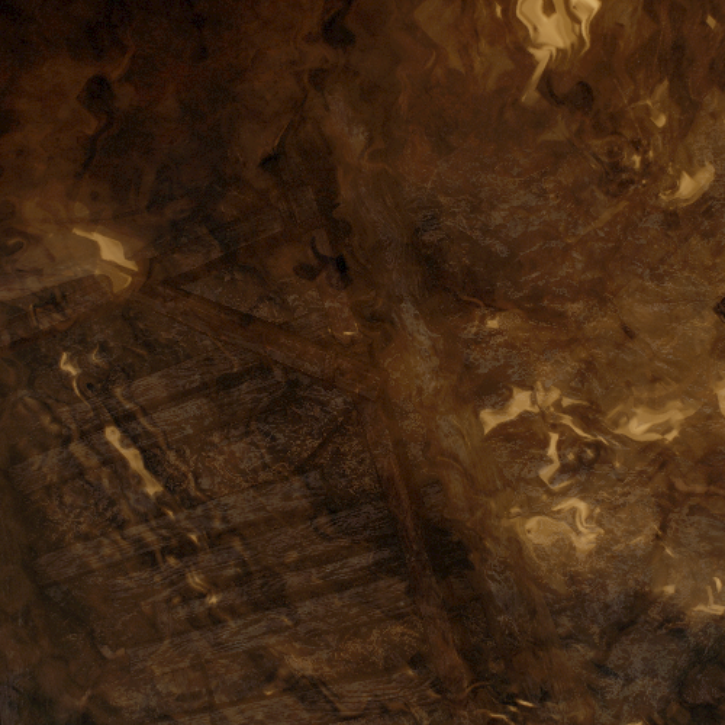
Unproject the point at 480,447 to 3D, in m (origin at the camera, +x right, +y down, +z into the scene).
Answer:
(0.68, 0.48, 2.63)

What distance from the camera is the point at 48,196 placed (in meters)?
2.93

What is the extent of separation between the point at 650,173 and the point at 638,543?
8.25ft

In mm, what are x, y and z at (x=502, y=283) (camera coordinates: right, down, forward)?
(986, -558, 3157)

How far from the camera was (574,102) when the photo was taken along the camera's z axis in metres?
2.60

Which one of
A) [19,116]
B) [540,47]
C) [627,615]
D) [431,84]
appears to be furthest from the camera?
[627,615]

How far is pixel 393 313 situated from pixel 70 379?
3147 millimetres

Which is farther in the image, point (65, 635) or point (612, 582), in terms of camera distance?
point (65, 635)

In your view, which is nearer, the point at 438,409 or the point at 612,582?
the point at 438,409

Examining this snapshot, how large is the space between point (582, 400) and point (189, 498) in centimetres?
298

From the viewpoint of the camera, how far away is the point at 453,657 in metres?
2.72

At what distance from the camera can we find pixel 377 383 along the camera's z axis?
8.60 ft

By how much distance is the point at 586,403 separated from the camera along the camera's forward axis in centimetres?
318

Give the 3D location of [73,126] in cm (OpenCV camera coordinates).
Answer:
(-150, -124, 247)

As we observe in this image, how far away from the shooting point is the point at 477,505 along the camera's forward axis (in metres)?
2.56

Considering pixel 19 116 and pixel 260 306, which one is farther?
pixel 260 306

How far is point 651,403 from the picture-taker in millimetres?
2956

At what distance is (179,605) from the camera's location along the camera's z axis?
343 centimetres

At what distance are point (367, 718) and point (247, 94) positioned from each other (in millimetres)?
3916

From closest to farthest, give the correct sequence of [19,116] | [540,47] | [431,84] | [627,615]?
1. [19,116]
2. [540,47]
3. [431,84]
4. [627,615]

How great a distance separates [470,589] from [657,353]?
187cm

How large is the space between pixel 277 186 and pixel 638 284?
93.0 inches

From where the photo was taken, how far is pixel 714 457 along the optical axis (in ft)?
9.60
